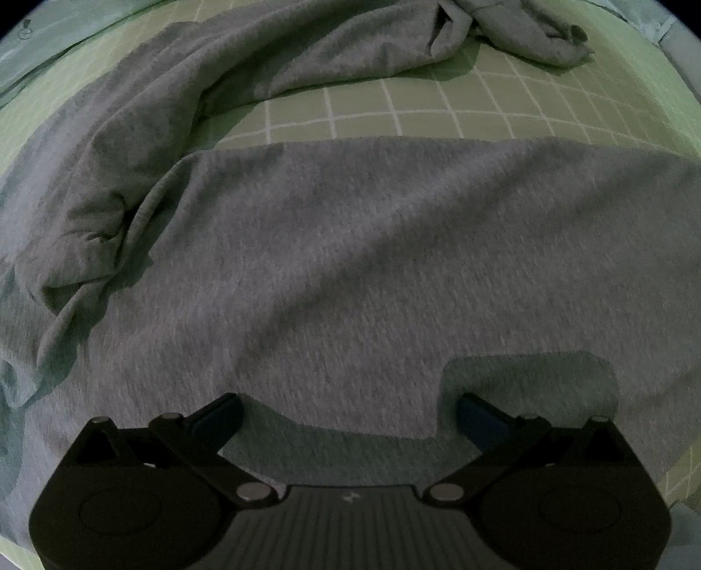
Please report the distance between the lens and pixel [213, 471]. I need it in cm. That's 6.2 cm.
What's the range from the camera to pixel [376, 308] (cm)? 14.0 cm or so.
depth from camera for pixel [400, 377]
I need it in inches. 5.3 in or so.
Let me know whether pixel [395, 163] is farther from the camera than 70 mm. Yes.
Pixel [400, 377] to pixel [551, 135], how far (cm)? They're about 18.6 cm apart.
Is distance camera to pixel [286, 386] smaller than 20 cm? Yes.
